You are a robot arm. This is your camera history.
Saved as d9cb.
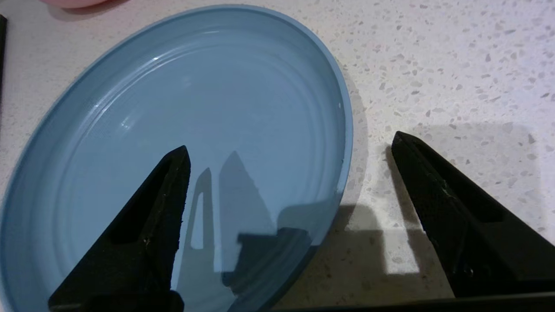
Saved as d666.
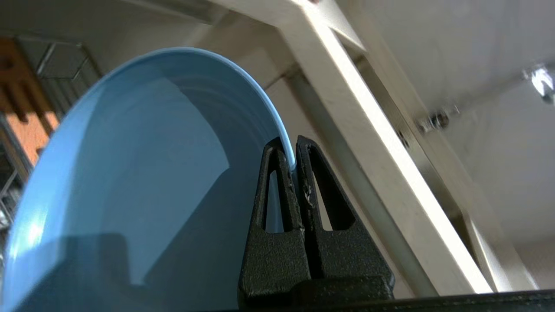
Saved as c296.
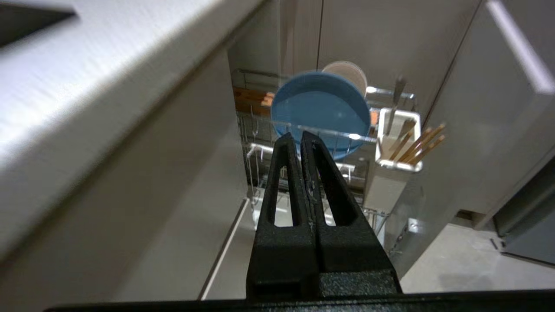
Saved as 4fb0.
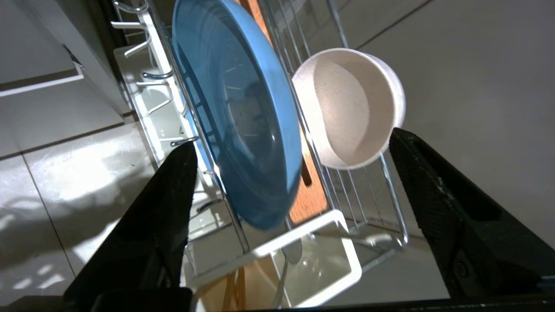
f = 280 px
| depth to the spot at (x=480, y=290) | 7.0 centimeters |
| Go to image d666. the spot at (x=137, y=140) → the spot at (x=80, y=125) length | 4.2 centimeters |
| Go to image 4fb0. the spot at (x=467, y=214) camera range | 7.5 centimeters |
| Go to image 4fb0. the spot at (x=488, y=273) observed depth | 6.6 centimeters |
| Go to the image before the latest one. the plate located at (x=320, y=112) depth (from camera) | 58.6 centimeters |
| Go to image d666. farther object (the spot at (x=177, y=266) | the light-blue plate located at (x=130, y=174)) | The light-blue plate located at (x=130, y=174) |
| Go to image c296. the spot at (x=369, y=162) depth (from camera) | 61.1 centimeters |
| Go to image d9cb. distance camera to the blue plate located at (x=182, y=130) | 19.2 centimeters |
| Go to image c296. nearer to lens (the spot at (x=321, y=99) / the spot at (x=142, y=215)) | The spot at (x=142, y=215) |
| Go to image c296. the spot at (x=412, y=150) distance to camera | 53.9 centimeters |
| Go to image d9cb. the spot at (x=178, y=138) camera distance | 19.0 centimeters |
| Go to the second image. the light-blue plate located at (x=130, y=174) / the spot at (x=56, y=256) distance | 6.9 centimeters |
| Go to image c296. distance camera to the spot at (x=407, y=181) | 57.7 centimeters |
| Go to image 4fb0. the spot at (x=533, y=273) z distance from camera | 6.0 centimeters |
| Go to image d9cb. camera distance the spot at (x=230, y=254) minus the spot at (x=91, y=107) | -7.1 centimeters |
